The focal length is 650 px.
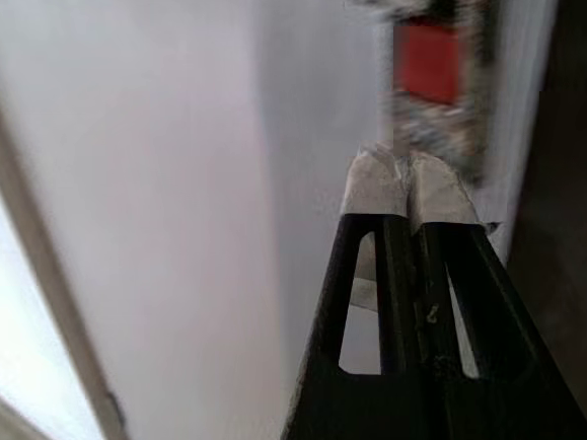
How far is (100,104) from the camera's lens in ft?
1.991

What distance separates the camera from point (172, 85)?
20.67 inches

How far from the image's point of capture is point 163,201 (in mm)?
631

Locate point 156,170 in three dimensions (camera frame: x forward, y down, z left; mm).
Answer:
(610, -46, 124)

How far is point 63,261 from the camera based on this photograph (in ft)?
2.895

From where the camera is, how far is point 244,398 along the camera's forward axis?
2.497 ft

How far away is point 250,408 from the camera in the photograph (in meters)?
0.764

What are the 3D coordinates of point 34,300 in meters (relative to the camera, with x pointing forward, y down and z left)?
(0.995, 0.117, 0.377)

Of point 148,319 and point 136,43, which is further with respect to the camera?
point 148,319

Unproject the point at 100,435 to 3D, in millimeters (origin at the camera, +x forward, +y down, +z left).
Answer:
(1188, 376, 335)

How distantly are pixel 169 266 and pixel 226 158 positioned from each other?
20.5 centimetres

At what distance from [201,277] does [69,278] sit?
0.316m

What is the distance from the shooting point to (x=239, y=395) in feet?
2.512

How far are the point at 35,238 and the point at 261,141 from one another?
50.8 cm

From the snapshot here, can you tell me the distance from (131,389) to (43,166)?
417 mm

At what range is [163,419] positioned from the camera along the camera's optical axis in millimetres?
996

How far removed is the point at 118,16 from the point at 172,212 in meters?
0.190

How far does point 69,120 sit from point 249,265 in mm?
234

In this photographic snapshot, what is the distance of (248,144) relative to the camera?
50.4 cm
